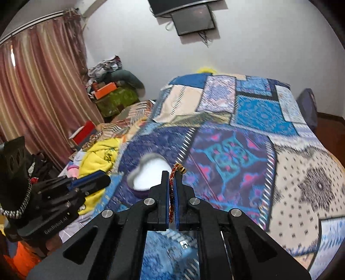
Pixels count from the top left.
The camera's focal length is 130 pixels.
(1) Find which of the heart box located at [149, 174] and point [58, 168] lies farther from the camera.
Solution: Point [58, 168]
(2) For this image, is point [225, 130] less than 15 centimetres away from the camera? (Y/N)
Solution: N
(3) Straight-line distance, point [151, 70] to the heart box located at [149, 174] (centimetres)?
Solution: Around 155.0 centimetres
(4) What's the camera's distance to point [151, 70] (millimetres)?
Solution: Around 1477 millimetres
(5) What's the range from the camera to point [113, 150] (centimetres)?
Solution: Around 54.5 centimetres
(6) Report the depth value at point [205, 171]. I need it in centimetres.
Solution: Around 25.2 centimetres
